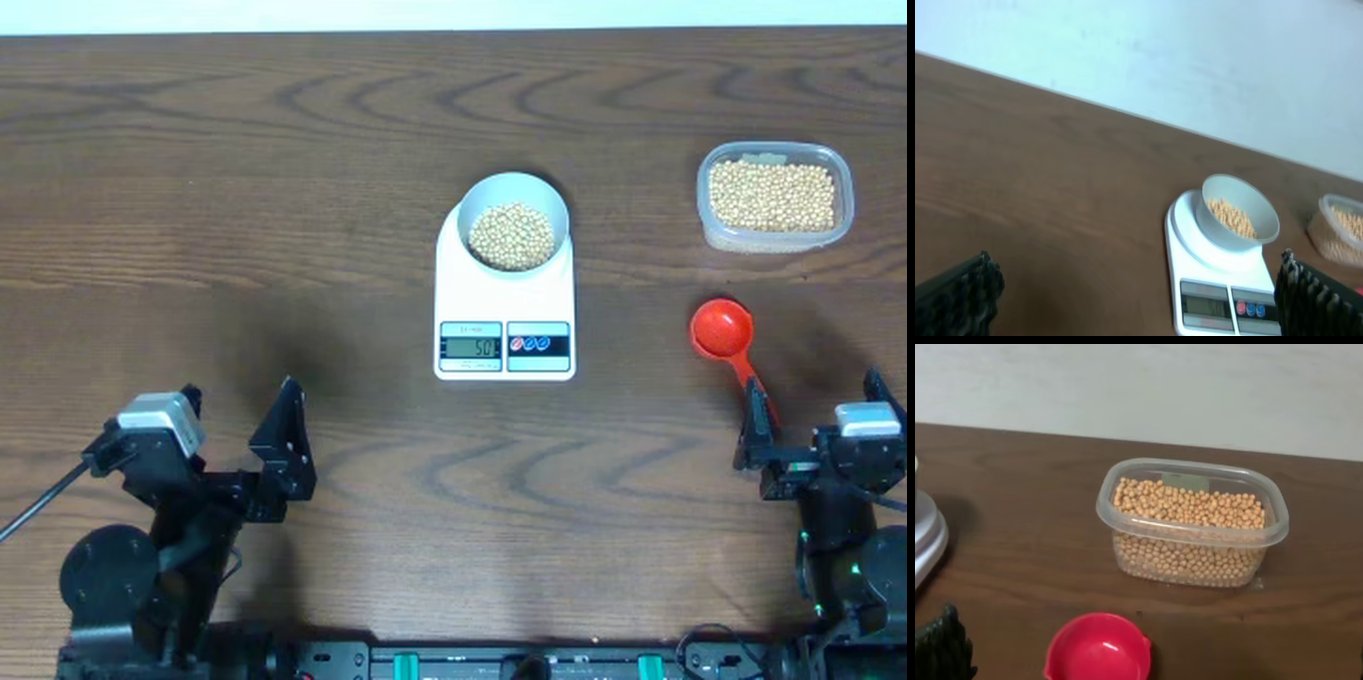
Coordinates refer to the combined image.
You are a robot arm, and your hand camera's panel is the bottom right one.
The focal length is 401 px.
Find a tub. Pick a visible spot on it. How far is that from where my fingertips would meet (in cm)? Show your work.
Where the fingertips would meet: pixel (1157, 652), depth ≈ 9.5 cm
Tub: pixel (1193, 526), depth ≈ 30.2 cm
Ahead = object depth − fingertip depth = 30.2 − 9.5 = 20.7 cm
Right of the fingertips ≈ 2.7 cm
Down from the fingertips ≈ -1.9 cm
Total distance = √(ahead² + right² + down²) = √(20.7² + 2.7² + (-1.9)²) = 21.0 cm
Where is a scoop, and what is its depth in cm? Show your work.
Pixel: (1095, 668)
Edges: (1047, 657), (1147, 679)
Size in the image = √((1147 − 1047)² + (679 − 657)²) = 102 px
Real size ≈ 6.4 cm
Distance from the camera = focal length × real size ÷ size in the image = 401 × 6.4 ÷ 102 = 25.2 cm
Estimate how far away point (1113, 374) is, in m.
0.565
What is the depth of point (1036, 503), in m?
0.446
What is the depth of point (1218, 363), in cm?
56.0
